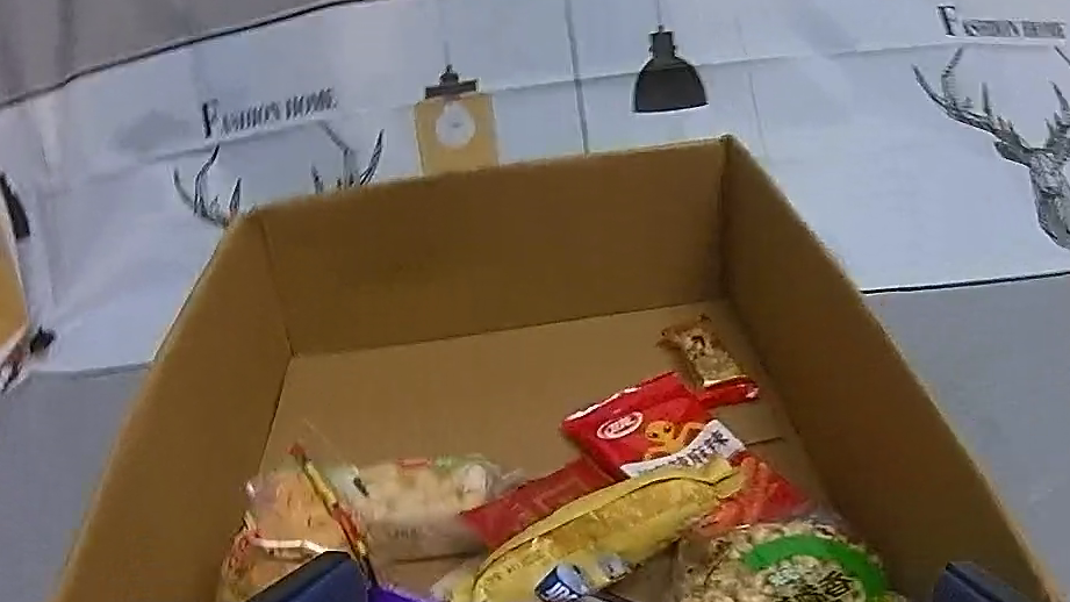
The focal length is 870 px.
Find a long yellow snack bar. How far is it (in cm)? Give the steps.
Location: (589, 543)
Edge pixels: (567, 506), (610, 583)
Size in the image = √((610 − 567)² + (583 − 506)²) = 88 px
True size ≈ 3.2 cm
Distance = focal length × true size ÷ size in the image = 870 × 3.2 ÷ 88 = 31.6 cm
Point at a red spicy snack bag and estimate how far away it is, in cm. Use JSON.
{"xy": [654, 422], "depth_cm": 41.3}
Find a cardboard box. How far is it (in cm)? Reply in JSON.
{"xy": [415, 317], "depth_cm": 49.7}
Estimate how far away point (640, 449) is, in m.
0.398
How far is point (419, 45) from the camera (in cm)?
63.0
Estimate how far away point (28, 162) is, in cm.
60.3
